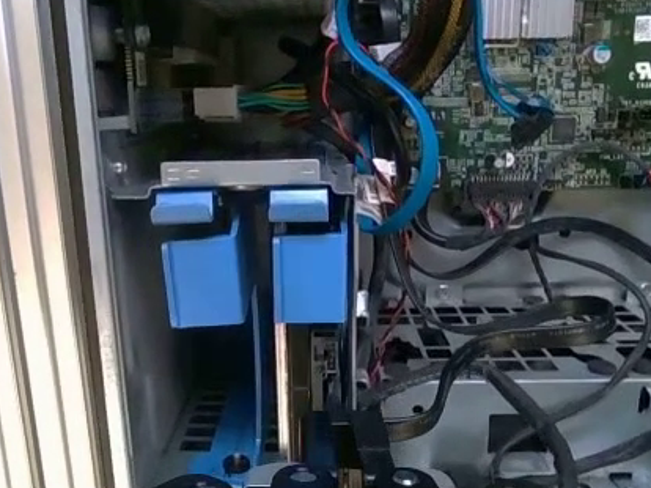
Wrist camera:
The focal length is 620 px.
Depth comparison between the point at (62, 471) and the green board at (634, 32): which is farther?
point at (62, 471)
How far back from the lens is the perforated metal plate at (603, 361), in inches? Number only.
10.2
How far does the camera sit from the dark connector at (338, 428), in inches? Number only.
6.0
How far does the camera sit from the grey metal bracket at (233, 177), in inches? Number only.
6.7
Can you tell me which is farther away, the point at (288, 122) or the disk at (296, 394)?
point at (288, 122)
